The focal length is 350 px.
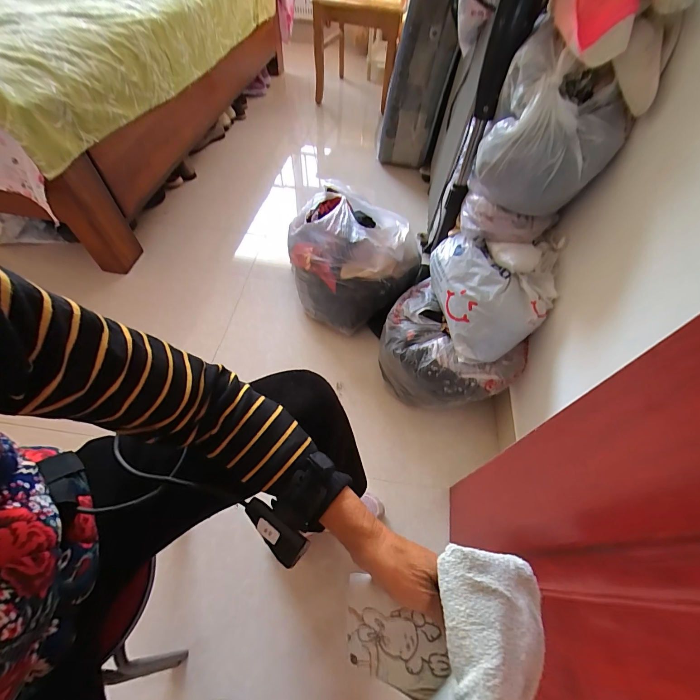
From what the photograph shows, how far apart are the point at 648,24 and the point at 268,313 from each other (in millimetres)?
960

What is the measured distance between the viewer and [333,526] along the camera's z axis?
1.062 ft

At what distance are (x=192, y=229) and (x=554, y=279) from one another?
1172 millimetres

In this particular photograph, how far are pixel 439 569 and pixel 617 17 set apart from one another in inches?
29.71

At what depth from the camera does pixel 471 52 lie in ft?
2.958

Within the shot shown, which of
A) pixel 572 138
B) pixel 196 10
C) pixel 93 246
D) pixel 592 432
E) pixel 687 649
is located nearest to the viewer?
pixel 687 649

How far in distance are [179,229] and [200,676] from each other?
1.254m

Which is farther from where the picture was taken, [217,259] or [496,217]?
[217,259]

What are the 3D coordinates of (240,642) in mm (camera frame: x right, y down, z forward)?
(-208, 556, 658)

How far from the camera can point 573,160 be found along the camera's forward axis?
0.583 m

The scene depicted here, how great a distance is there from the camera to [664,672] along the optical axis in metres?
0.252

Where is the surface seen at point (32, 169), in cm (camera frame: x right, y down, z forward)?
(-70.1, -39.9, 76.3)

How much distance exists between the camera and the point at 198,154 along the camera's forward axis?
1.440m

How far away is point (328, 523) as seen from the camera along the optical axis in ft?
1.071

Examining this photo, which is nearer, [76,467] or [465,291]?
[76,467]

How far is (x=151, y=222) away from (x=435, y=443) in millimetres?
1234

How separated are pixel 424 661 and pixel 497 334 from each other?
586 mm

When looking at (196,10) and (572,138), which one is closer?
(572,138)

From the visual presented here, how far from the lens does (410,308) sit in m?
0.861

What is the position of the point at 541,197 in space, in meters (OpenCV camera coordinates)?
(0.353, -0.282, 0.637)

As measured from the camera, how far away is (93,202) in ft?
3.012

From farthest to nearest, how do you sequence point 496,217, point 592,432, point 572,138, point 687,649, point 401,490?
point 401,490 > point 496,217 > point 572,138 > point 592,432 > point 687,649

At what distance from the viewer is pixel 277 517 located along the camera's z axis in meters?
0.336
